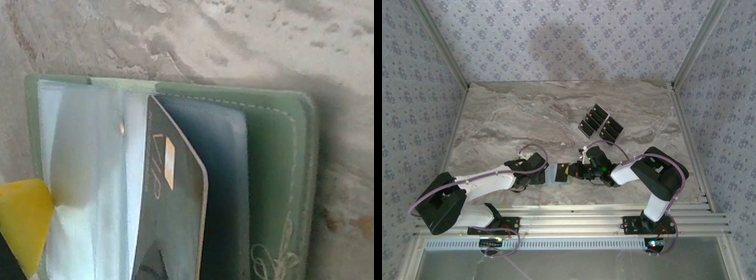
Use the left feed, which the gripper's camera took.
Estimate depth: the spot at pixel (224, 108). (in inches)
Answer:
3.7in or so.
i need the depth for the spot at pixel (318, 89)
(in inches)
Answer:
Somewhere near 3.2in.
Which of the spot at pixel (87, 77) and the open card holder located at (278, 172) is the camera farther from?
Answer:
The spot at pixel (87, 77).
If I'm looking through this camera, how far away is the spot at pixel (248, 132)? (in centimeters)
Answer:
Its depth is about 9.2cm.
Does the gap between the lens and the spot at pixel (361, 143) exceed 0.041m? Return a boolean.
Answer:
True
